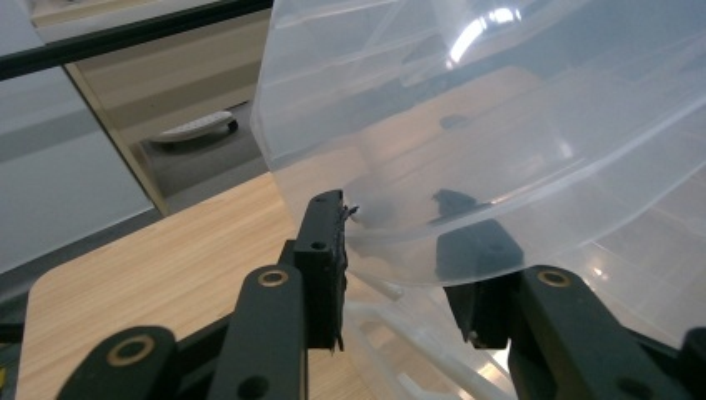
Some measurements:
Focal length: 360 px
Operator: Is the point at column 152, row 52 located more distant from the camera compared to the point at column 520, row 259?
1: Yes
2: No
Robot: 1
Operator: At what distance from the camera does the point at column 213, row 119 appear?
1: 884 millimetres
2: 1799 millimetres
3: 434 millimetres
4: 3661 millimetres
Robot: 2
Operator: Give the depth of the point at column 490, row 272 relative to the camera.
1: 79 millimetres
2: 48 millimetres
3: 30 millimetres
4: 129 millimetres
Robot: 1
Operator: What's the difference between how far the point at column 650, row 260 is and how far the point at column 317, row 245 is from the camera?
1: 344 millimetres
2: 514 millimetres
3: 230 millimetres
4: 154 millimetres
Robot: 3
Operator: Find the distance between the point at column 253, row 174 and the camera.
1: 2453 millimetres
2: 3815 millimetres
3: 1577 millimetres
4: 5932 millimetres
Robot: 3
